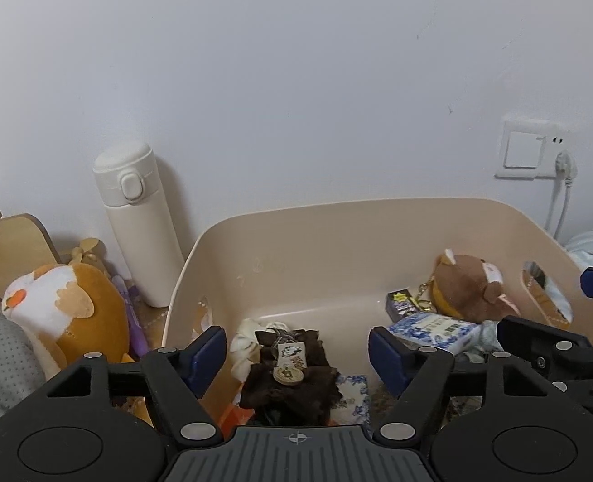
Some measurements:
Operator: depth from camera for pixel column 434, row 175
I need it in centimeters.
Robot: 39.9
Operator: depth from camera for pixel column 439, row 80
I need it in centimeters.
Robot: 33.2
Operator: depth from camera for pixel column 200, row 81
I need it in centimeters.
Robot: 30.4
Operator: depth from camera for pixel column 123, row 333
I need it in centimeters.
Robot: 28.0
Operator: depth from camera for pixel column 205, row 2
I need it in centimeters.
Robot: 25.9
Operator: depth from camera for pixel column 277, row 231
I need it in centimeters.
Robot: 29.9
